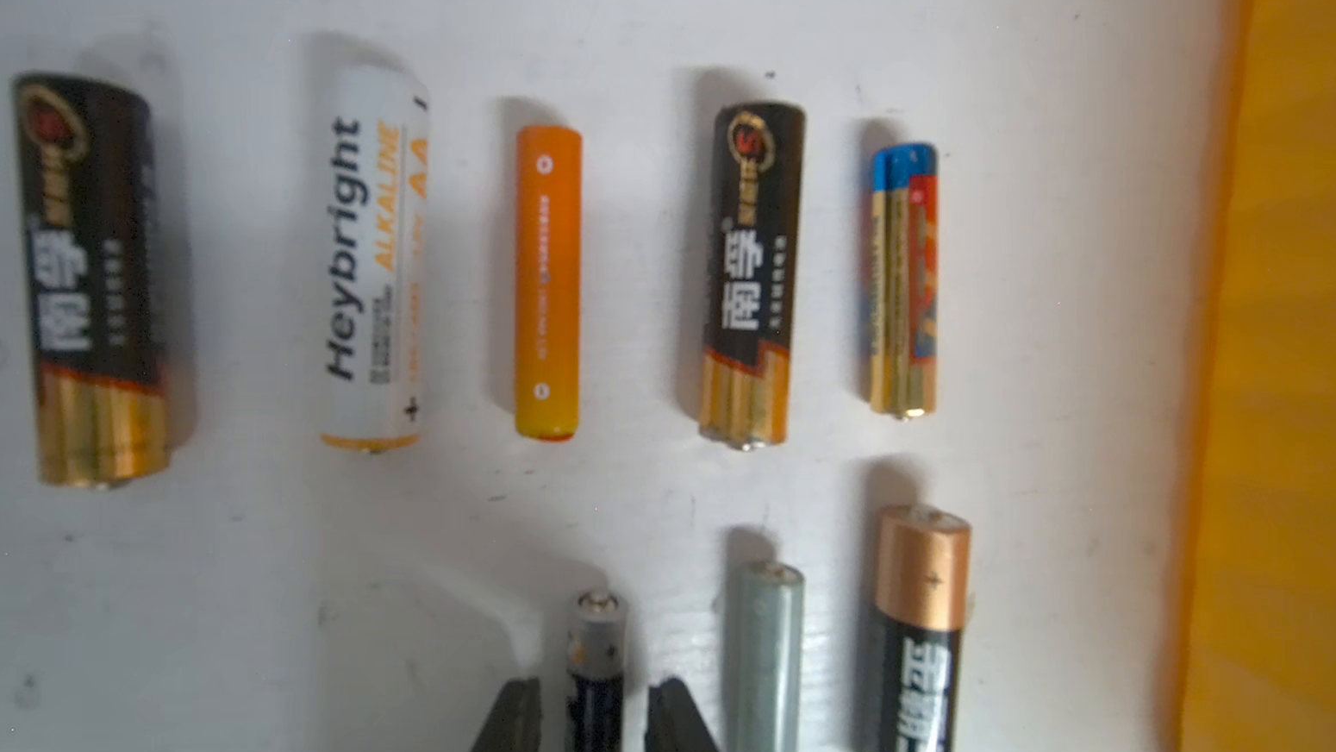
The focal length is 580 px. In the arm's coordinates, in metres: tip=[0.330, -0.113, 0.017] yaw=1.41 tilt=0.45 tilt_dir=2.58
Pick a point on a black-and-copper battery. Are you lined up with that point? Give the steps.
Black-and-copper battery: pixel (80, 120)
Where the gripper would land: (600, 703)
Offset right in the image ≈ -0.066 m
Offset up in the image ≈ 0.081 m
Image right, in the arm's axes = (cos(yaw), sin(yaw)) = (cos(1.41), sin(1.41)) = (0.160, 0.987)
Image up, in the arm's axes = (-sin(yaw), cos(yaw)) = (-0.987, 0.160)
Move = offset right · image right + offset up · image up = -0.066 · (0.160, 0.987) + 0.081 · (-0.987, 0.160) = (-0.091, -0.052) m
Target = tip + move = (0.330, -0.113) + (-0.091, -0.052) = (0.239, -0.165) m
Distance to move = √((-0.091)² + (-0.052)²) = 0.105 m
Lined up (within 0.02 m)? 0.105 ≥ 0.02, so no
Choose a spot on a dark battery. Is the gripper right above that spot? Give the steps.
Dark battery: pixel (919, 616)
Where the gripper would land: (600, 703)
Offset right in the image ≈ 0.054 m
Offset up in the image ≈ 0.012 m
Image right, in the arm's axes = (cos(yaw), sin(yaw)) = (cos(1.41), sin(1.41)) = (0.160, 0.987)
Image up, in the arm's axes = (-sin(yaw), cos(yaw)) = (-0.987, 0.160)
Move = offset right · image right + offset up · image up = 0.054 · (0.160, 0.987) + 0.012 · (-0.987, 0.160) = (-0.003, 0.055) m
Target = tip + move = (0.330, -0.113) + (-0.003, 0.055) = (0.327, -0.058) m
Distance to move = √((-0.003)² + 0.055²) = 0.055 m
Lined up (within 0.02 m)? 0.055 ≥ 0.02, so no
